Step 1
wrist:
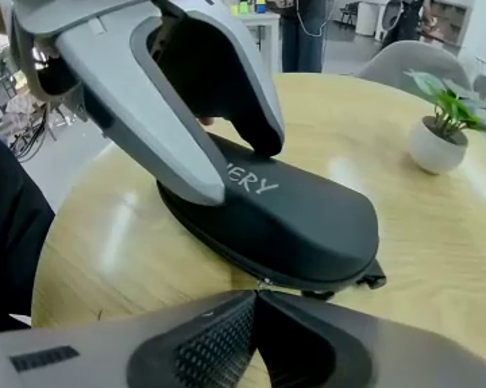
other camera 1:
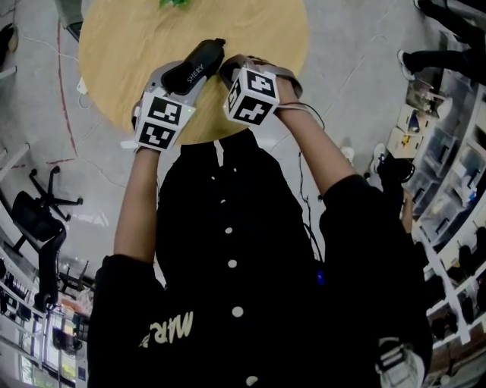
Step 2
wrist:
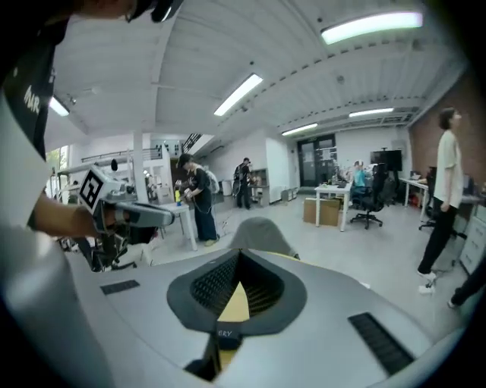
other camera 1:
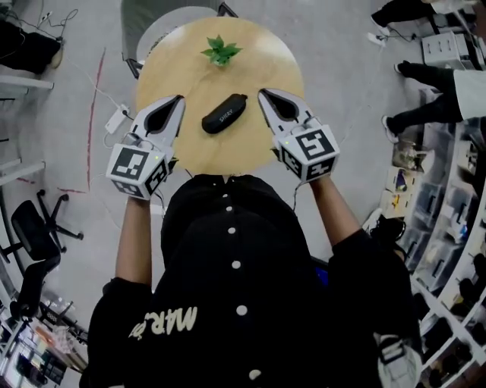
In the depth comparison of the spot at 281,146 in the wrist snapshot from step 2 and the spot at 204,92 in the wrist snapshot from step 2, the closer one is the spot at 204,92 in the wrist snapshot from step 2.
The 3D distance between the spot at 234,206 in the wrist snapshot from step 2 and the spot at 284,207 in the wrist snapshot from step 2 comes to 175.3 cm.
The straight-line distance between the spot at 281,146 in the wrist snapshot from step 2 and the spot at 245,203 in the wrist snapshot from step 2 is 283.0 cm.
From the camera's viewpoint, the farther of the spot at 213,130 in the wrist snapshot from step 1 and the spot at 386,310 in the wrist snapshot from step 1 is the spot at 213,130 in the wrist snapshot from step 1.
